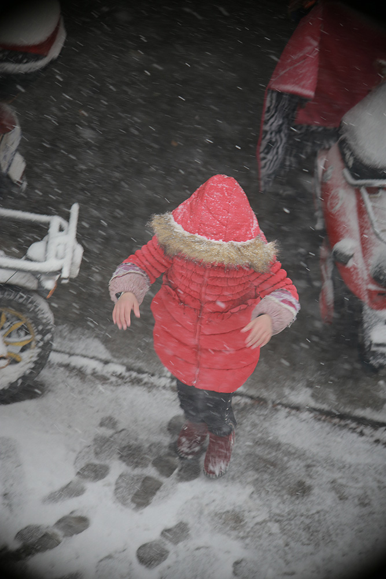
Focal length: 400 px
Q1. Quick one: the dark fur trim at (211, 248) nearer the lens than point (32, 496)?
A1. Yep

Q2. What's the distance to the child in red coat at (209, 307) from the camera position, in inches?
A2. 41.3 in

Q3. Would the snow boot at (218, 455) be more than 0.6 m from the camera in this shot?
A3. Yep

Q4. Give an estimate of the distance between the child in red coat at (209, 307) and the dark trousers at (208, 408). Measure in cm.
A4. 35.7 cm

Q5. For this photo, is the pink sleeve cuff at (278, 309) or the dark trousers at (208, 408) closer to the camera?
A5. The pink sleeve cuff

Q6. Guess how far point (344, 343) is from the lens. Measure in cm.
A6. 133.0 cm

